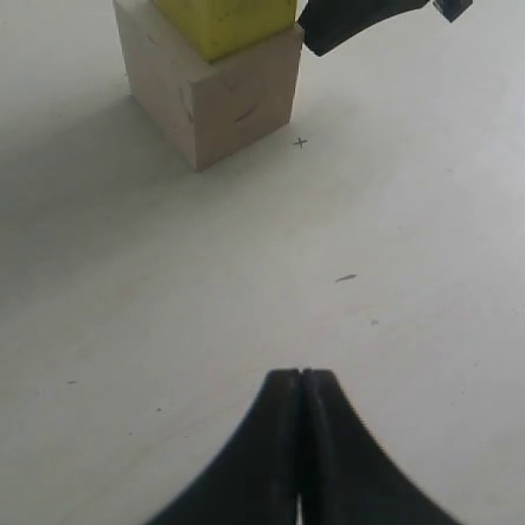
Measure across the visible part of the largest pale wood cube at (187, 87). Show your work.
Physical span ≈ 11.0 cm
Edge pixels: (128, 77), (292, 105)
Span in the image = √((292 - 128)² + (105 - 77)²) = 166 px
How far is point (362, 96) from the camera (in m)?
0.42
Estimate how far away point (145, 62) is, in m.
0.35
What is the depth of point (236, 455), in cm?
8.2
